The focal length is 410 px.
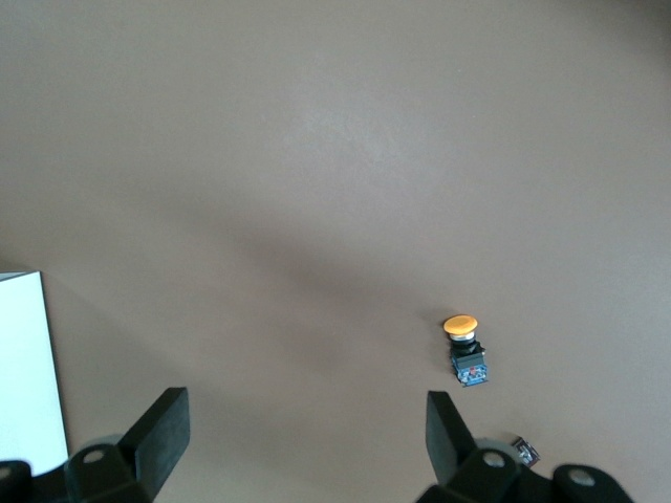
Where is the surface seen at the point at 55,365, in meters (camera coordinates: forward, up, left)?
(0.506, -0.141, 0.356)

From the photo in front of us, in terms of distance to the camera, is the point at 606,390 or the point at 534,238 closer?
the point at 534,238

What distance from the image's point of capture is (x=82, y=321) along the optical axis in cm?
49.7

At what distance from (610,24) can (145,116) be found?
1.728ft

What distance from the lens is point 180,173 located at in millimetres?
468

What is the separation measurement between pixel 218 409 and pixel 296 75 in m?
0.417

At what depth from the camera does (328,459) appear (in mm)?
531

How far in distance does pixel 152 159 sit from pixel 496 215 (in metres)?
0.405

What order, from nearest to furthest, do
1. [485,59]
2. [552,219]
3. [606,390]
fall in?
[485,59], [552,219], [606,390]

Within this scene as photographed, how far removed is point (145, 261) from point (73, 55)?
0.792 feet

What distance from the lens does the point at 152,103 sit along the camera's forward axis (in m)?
0.455

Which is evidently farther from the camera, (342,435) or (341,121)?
(342,435)

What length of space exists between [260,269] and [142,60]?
0.269 m

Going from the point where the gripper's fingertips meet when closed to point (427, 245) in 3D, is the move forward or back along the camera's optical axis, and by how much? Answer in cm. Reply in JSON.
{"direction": "forward", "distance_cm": 31.9}

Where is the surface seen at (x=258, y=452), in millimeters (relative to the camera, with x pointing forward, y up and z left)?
(529, -261, 104)

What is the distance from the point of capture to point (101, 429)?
0.522 m

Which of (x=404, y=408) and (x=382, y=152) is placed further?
(x=404, y=408)

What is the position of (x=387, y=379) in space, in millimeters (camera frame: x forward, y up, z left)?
(512, -160, -62)

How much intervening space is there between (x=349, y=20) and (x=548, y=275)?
0.375m

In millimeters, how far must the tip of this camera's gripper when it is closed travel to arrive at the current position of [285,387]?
371

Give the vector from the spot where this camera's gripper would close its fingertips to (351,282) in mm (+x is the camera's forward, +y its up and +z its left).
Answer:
(327, 24, -27)

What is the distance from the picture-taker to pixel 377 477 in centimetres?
53.6

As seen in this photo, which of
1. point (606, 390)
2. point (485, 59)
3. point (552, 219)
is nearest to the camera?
point (485, 59)

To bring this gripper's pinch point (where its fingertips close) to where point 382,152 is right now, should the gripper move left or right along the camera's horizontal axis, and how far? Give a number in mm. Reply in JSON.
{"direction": "right", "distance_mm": 61}

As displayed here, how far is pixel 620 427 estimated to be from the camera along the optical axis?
525 millimetres

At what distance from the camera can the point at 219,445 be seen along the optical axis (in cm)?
52.7

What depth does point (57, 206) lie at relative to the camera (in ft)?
1.554
